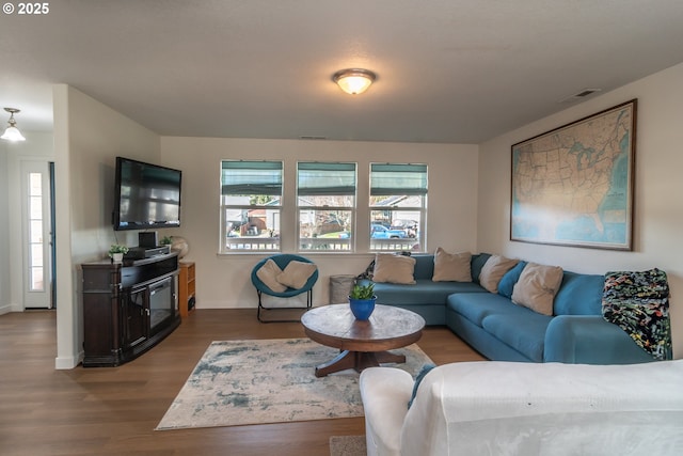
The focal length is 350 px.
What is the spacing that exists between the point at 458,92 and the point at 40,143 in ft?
18.3

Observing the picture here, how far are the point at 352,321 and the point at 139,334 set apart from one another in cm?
214

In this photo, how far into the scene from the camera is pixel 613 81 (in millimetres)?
2805

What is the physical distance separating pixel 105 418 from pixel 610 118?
14.9ft

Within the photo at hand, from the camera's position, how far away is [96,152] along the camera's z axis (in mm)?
3395

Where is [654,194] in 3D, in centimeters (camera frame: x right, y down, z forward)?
(240, -25, 265)

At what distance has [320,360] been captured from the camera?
323cm

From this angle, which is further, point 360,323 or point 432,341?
point 432,341

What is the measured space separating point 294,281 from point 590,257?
10.8 ft

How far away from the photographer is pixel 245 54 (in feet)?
7.83

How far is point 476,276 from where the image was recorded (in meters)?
4.61

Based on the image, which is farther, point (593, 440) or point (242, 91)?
point (242, 91)

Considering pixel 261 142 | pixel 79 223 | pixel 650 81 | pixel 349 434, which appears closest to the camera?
pixel 349 434

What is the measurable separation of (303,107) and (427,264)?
2.68 meters

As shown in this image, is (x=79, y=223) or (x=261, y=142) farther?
(x=261, y=142)

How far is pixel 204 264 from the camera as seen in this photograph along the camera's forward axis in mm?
5020

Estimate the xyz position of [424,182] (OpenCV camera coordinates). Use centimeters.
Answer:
(127, -71, 532)

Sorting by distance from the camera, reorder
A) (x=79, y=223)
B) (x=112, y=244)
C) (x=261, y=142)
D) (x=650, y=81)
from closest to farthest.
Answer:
(x=650, y=81), (x=79, y=223), (x=112, y=244), (x=261, y=142)

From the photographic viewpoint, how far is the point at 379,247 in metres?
5.28

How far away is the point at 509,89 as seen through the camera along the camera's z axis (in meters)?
2.99

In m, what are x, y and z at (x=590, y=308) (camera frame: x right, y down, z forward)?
(1.98, 0.64, 2.75)

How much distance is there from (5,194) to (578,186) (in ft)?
23.3

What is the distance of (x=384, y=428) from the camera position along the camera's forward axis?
1.29 meters
